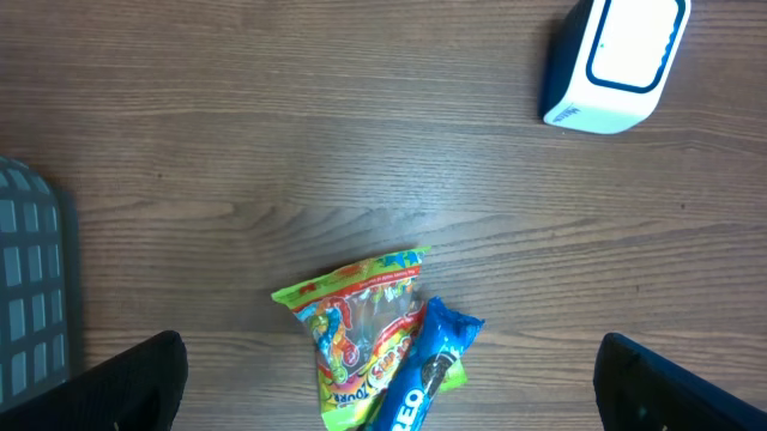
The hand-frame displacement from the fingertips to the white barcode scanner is 20.4 centimetres to the right, 6.1 centimetres up and 30.3 centimetres forward.
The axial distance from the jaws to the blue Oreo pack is 19.3 centimetres.
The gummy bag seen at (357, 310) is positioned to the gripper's left.
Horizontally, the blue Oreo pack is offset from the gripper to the right.
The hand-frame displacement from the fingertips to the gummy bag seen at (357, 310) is 2.3 centimetres to the left, 14.4 centimetres down and 19.0 centimetres forward.
